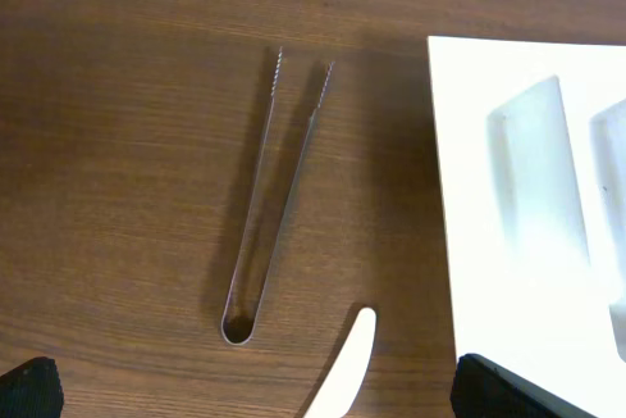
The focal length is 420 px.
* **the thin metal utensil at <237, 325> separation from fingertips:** 0.19 meters.
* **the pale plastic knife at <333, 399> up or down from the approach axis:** Down.
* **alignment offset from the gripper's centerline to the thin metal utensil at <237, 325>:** Left 0.02 meters / down 0.11 meters.
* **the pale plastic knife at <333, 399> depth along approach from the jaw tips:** 0.13 meters.
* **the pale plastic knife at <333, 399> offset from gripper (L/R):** Right 0.05 meters.
